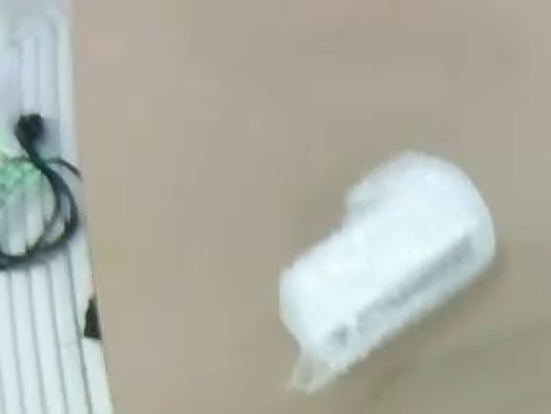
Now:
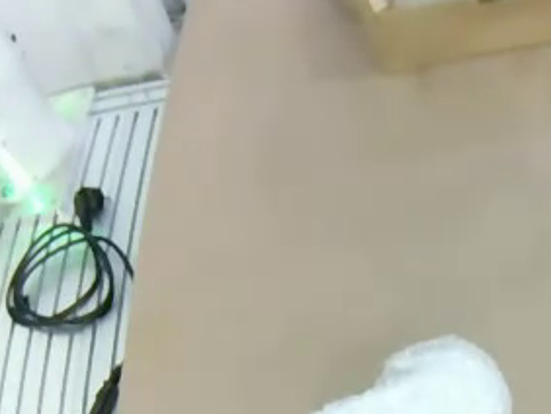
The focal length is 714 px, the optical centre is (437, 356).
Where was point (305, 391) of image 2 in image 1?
[279, 252]
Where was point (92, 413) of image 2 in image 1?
[86, 334]
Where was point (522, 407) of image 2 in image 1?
[502, 211]
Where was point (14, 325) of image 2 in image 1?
out of view
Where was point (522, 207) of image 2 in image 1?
[461, 9]
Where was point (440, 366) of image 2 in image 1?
[403, 190]
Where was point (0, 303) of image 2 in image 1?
out of view
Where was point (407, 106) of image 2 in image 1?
out of view
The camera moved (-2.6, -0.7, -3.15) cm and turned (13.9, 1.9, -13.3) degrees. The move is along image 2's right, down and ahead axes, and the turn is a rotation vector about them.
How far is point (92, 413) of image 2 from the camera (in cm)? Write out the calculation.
Same point in image 1: (86, 334)
Lens distortion: too large to triangulate
Depth: about 68.8 cm
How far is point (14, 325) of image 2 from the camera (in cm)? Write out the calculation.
Same point in image 1: out of view, so can't triangulate
Depth: about 76.3 cm
